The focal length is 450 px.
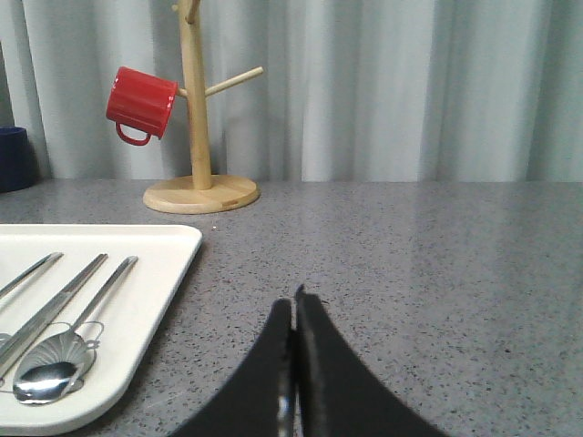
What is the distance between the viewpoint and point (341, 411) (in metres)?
0.066

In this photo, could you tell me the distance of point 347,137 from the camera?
666 millimetres

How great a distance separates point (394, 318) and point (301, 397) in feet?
0.799

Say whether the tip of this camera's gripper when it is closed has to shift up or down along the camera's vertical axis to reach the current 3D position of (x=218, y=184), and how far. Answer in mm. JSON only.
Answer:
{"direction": "up", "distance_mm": 64}

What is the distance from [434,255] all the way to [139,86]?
369 millimetres

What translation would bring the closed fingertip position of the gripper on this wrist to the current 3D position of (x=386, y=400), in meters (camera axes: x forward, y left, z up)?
(-0.047, -0.012, 0.002)

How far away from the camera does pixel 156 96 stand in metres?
0.517

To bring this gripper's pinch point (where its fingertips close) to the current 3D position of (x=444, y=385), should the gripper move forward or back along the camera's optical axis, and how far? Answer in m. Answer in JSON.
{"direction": "forward", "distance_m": 0.141}

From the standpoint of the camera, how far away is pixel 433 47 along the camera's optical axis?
0.609 meters

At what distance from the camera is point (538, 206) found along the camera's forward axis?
563 millimetres

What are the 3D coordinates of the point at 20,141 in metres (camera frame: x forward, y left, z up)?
(0.634, 0.376, 0.093)

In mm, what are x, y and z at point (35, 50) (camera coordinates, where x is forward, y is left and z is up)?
(642, 360, 223)

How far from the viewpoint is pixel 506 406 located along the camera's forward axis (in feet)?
0.794

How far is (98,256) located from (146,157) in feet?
0.998

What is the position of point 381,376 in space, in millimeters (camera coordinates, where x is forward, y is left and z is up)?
(264, -54, -99)

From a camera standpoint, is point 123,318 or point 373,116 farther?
point 373,116

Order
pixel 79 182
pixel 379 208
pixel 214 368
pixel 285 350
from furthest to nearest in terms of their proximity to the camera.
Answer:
1. pixel 79 182
2. pixel 379 208
3. pixel 214 368
4. pixel 285 350

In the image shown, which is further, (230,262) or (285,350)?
(230,262)

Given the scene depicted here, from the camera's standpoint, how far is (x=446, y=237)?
468mm

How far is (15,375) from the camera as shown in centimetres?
25.6

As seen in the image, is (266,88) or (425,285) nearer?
(425,285)

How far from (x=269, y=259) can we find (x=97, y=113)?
0.432 meters

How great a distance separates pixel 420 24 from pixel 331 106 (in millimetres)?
156

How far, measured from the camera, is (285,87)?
0.654m

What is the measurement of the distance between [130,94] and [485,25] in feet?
1.527

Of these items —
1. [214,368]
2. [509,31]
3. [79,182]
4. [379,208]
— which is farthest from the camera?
[79,182]

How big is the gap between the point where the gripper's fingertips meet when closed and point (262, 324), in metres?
0.207
